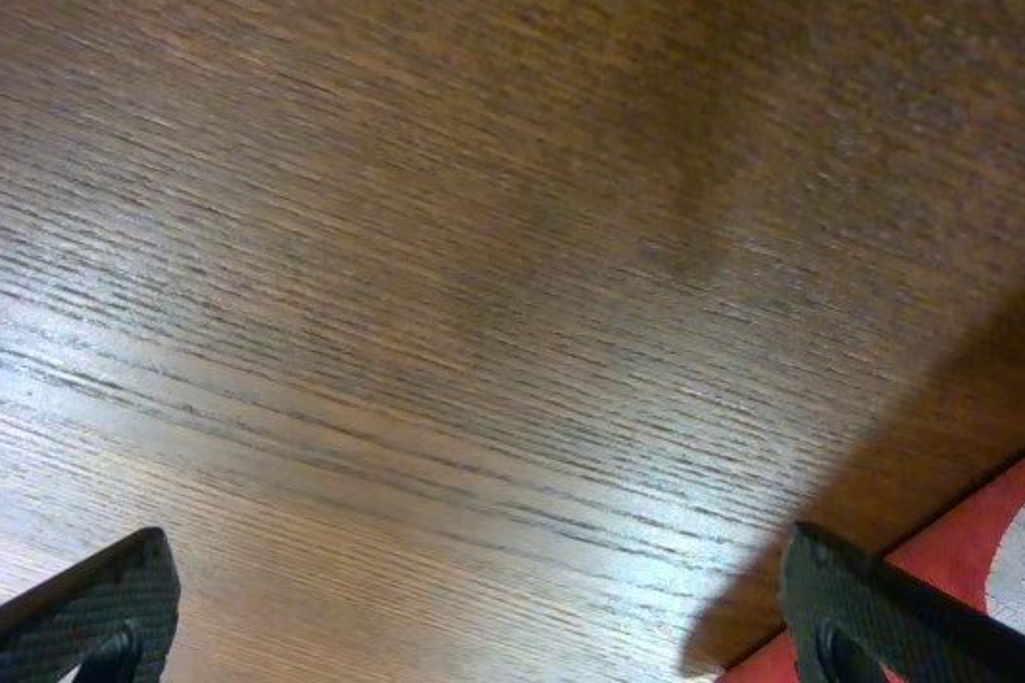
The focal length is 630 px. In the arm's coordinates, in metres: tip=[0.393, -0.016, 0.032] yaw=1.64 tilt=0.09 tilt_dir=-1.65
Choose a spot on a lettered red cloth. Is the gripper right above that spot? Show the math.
Lettered red cloth: at (1004, 555)
Spot straight below the gripper: (496, 416)
Offset right in the picture ≈ 0.104 m
Offset up in the picture ≈ -0.020 m
Picture right, in the arm's axes = (cos(yaw), sin(yaw)) = (cos(1.64), sin(1.64)) = (-0.069, 0.998)
Picture up, in the arm's axes = (-sin(yaw), cos(yaw)) = (-0.998, -0.069)
Move = offset right * picture right + offset up * picture up = 0.104 * (-0.069, 0.998) + (-0.020) * (-0.998, -0.069) = (0.013, 0.105) m
Goal = tip + move = (0.393, -0.016) + (0.013, 0.105) = (0.406, 0.089) m
Length of the move = sqrt(0.013^2 + 0.105^2) = 0.106 m
Lined up (within 0.02 m)? 0.106 >= 0.02, so no
